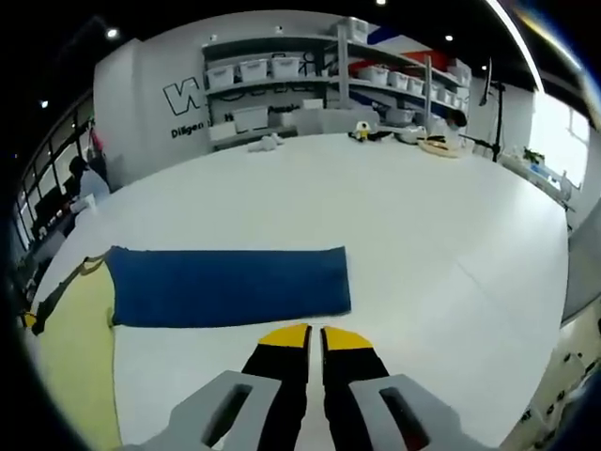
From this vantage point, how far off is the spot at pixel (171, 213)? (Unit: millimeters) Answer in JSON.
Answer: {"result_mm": 355}
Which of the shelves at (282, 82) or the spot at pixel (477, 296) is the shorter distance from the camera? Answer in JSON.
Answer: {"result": "spot at pixel (477, 296)"}
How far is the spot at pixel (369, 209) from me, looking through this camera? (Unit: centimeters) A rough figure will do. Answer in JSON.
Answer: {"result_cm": 32}
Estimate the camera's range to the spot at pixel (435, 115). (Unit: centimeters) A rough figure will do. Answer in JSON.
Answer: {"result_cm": 243}
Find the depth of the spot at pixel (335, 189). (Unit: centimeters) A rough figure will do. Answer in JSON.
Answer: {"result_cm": 39}
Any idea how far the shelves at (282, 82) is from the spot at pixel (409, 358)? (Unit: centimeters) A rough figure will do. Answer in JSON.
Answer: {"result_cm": 221}
